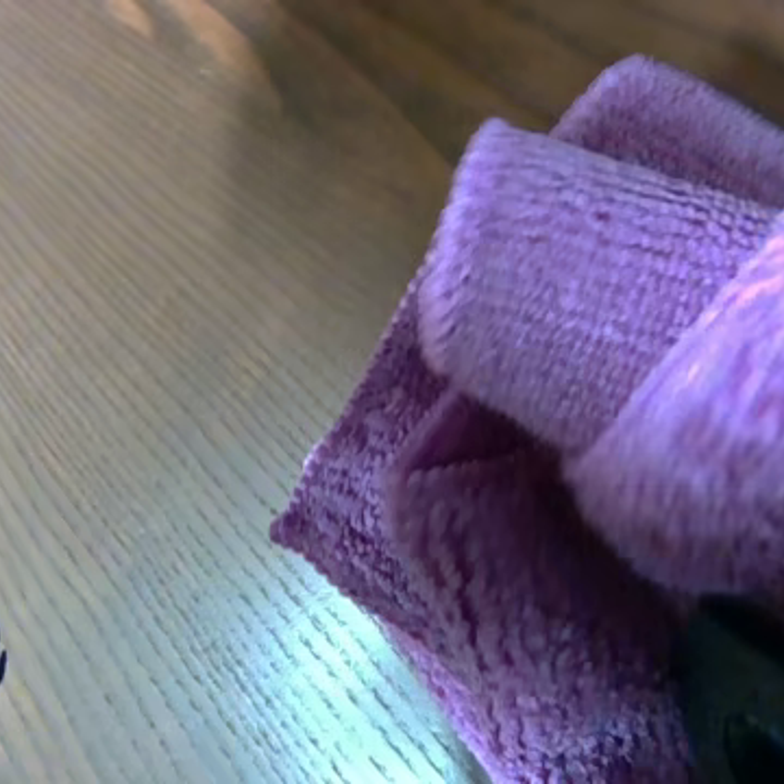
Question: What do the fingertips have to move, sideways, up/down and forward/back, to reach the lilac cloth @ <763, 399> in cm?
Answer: I'd say 3.8 centimetres to the right, 4.4 centimetres up and 1.5 centimetres back.

